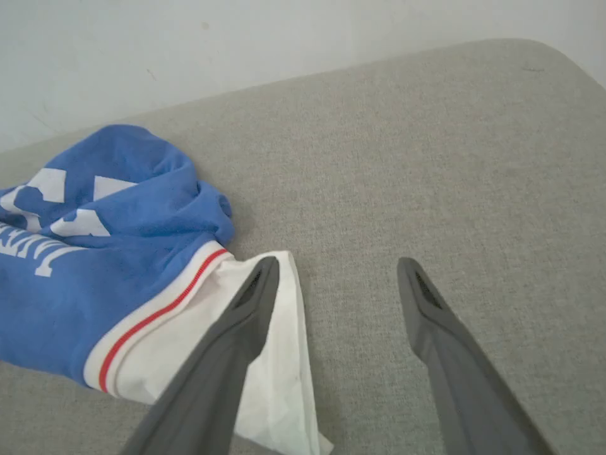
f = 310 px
1. Which is closer to where the photo was taken from, the garment seen at (64, 265) or the spot at (552, 410)? Return JSON.
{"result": "spot at (552, 410)"}
2. Give me the direct distance from the garment seen at (64, 265) to the spot at (601, 434). Give it in cm. Return JSON.
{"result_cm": 31.4}
3. What's the depth to the spot at (473, 24) in cm? Return JSON.
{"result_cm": 43.5}
4. How much distance separates the camera from the spot at (601, 434) in cm? Return JSON.
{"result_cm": 12.0}
5. Check which of the spot at (192, 404) and the spot at (346, 172) is farther from the camera. Return JSON.
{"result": "spot at (346, 172)"}
6. Estimate depth: the spot at (545, 207). Give it in cm. Return JSON.
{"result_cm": 18.7}
7. Find the distance between the spot at (491, 53) and the camera. Give it in cm. Return JSON.
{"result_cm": 32.3}
8. I want to know how far the spot at (346, 172) is from the spot at (552, 410). Give it in cm. Return JSON.
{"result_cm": 19.5}
